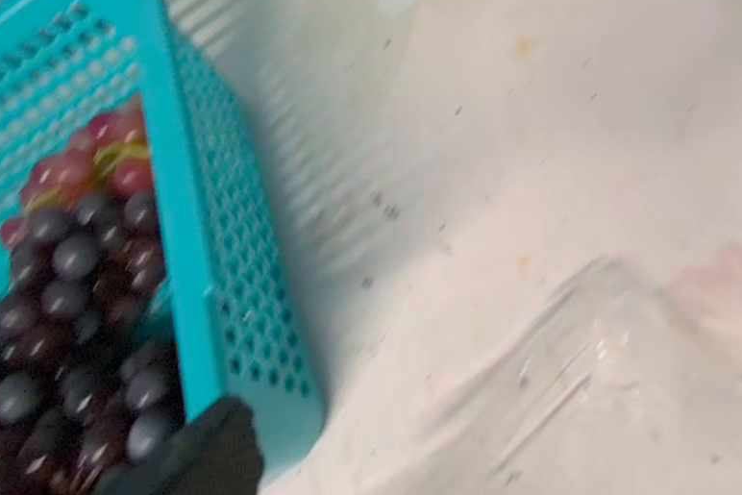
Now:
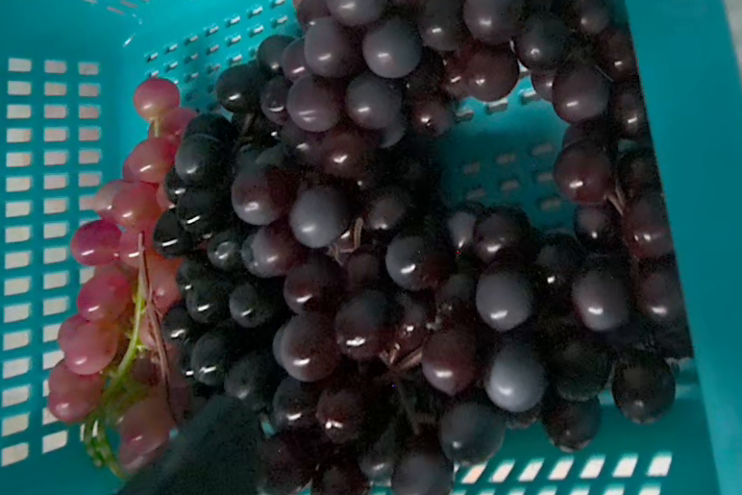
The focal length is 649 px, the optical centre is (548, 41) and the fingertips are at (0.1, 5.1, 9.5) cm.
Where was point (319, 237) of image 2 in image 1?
[15, 412]
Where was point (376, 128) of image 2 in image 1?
[67, 319]
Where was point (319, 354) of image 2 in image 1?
[8, 494]
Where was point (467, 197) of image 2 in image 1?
[136, 346]
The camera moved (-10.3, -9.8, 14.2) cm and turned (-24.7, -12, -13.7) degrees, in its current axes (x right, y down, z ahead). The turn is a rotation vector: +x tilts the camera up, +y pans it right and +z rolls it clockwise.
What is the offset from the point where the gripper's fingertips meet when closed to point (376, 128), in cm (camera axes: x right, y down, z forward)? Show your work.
Same point in image 1: (67, 319)
Lens distortion: small, but non-square pixels can throw off triangulation
Depth by eye ≈ 20.9 cm
Right of the camera ≈ -5.6 cm
Down from the camera ≈ 2.6 cm
From the fingertips = (right, down, depth) - fingertips = (-5.6, 2.6, 20.9) - (0.1, 5.1, 9.5) = (-5.7, -2.5, 11.4) cm
Between the fingers? no
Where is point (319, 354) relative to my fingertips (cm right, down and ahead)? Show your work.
Same point in image 1: (8, 494)
Lens distortion: small
Without the rotation = (8, 494) rotated by (24.7, 12, 13.7) degrees = (218, 42)
Disparity in y = 42 - 354 = -312 px
Pixels from centre = 42 - 41 = 1 px
Depth = (focal length · move down - pixels from centre · move ahead) / disparity = (649 · (-9.8) - 1 · 14.2) / (-312) = (-6360.2 - 14.2) / (-312) = -6374.4 / (-312) = 20.4 cm
Right of the camera ≈ -7.2 cm
Down from the camera ≈ 9.2 cm
From the fingertips = (right, down, depth) - fingertips = (-7.2, 9.2, 20.4) - (0.1, 5.1, 9.5) = (-7.3, 4.1, 10.9) cm
Between the fingers? no
